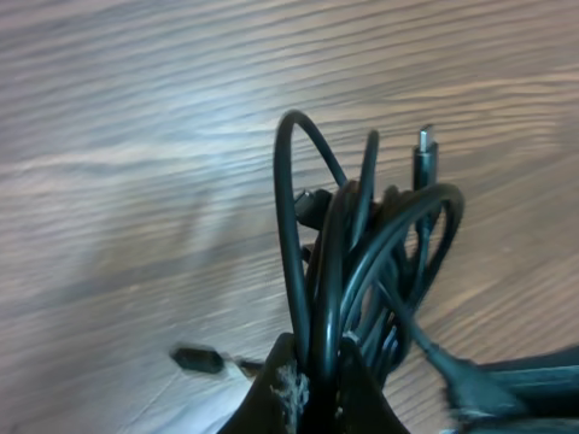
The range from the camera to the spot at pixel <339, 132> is 27.4cm.
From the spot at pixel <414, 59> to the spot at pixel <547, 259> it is 20.9cm.
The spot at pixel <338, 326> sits 8.1cm from the camera.
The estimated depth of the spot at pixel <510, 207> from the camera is 31.4cm.
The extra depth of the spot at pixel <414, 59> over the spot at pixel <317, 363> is 21.2cm.
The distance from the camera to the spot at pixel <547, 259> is 32.5cm.
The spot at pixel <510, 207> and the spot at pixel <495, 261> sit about 4.7cm from each other.
